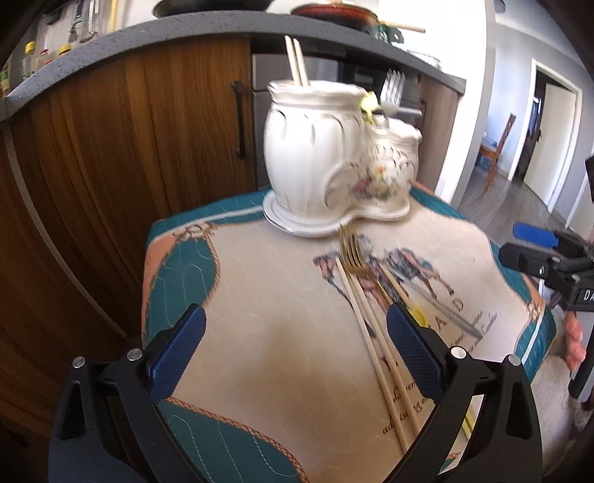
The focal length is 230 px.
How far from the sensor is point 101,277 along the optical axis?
36.3 centimetres

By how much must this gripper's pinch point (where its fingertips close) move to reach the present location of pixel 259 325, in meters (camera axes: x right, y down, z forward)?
(-0.026, 0.028, 0.036)

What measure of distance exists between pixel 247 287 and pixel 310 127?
0.140m

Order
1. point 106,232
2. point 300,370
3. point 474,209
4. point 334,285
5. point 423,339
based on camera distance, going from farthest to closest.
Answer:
point 474,209 > point 106,232 > point 334,285 > point 300,370 > point 423,339

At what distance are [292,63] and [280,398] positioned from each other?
0.929ft

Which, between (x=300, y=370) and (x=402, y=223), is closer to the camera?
(x=300, y=370)

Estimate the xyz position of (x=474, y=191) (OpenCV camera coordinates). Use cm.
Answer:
(166.4, -47.7, 158.2)

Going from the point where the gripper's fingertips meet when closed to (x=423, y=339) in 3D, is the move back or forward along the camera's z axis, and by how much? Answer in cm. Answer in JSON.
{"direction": "back", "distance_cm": 5.8}

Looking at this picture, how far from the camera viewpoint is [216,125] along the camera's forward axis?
350 millimetres

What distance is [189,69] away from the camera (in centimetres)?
25.8

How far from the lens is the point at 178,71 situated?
250 millimetres

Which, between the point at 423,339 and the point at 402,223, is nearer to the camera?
the point at 423,339

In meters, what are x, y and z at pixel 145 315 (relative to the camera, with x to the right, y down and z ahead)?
(-0.134, 0.065, 0.167)

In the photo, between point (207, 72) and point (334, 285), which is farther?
point (207, 72)

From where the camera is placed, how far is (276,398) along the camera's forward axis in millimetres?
125

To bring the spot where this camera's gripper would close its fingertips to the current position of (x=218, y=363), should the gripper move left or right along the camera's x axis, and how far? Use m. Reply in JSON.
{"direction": "left", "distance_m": 0.054}

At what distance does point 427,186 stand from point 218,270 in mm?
1117

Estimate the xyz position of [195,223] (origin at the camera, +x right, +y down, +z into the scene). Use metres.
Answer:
(-0.114, -0.023, 0.248)

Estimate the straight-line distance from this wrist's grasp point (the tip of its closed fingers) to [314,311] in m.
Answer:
0.055

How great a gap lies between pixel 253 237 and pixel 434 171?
1.082 metres

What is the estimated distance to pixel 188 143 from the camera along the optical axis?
340mm

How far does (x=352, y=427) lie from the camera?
108 millimetres

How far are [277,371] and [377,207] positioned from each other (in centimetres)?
19.5

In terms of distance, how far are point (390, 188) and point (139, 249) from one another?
1.506 feet

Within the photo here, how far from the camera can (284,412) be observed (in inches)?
4.62

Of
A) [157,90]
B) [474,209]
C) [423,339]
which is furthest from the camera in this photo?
[474,209]

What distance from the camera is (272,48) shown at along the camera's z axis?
0.315 metres
